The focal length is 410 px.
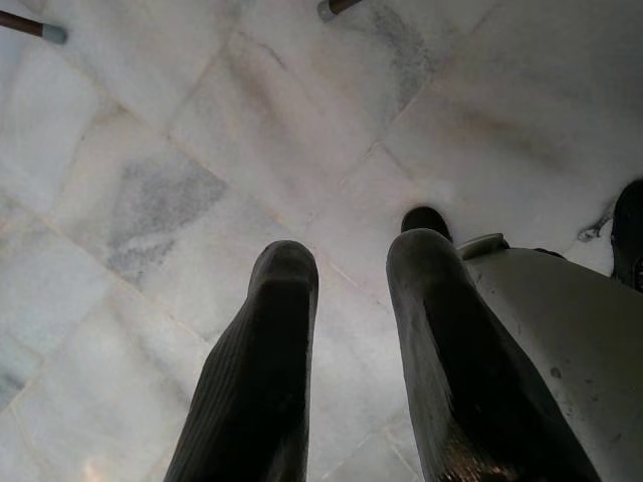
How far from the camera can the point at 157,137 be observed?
660 millimetres

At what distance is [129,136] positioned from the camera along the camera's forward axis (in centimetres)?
66.7

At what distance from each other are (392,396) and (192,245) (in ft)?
1.359

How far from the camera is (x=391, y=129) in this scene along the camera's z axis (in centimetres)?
61.2

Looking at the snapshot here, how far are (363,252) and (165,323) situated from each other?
36.6cm

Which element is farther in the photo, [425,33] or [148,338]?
[148,338]

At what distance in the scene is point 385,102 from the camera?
23.93 inches

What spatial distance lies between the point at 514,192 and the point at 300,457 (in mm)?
616

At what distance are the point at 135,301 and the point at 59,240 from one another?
17.1cm

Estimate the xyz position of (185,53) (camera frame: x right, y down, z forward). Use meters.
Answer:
(-0.216, -0.289, 0.633)

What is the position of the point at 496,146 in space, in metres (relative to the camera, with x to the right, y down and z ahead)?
(0.251, -0.137, 0.597)

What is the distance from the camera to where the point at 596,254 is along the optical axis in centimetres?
60.2

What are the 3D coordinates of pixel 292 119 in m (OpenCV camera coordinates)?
(-0.049, -0.184, 0.629)

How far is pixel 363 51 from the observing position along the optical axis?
1.973ft

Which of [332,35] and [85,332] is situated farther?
[85,332]

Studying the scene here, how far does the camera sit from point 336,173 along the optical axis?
2.073 feet

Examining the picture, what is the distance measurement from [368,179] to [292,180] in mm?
117

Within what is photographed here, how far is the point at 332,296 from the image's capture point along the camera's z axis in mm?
663

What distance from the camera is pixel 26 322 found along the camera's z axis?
74.7 centimetres

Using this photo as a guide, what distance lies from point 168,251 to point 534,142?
0.597 meters
